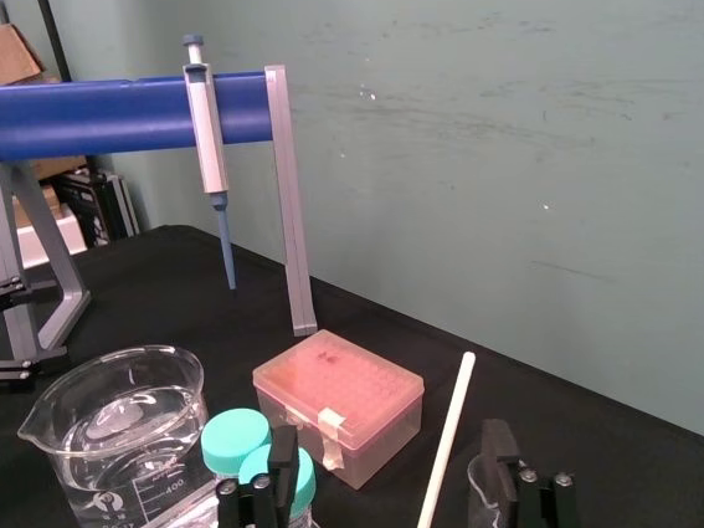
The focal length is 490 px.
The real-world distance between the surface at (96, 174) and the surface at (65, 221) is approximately 25.0 inches.
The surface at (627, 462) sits 14.2 inches from the camera.
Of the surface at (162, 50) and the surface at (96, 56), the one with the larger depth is the surface at (96, 56).
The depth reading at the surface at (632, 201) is 23.9 inches.
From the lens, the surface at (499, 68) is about 26.2 inches away.
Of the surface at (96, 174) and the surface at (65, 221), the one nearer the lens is the surface at (96, 174).
